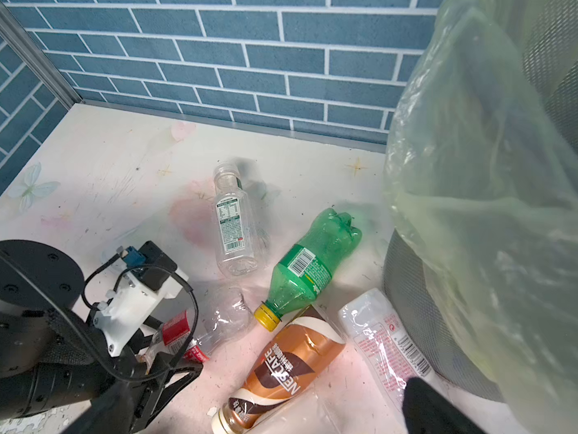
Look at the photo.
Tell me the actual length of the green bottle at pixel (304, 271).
0.16 meters.
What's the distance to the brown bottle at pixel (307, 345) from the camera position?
0.28 meters.
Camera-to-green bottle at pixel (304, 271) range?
0.31 meters.
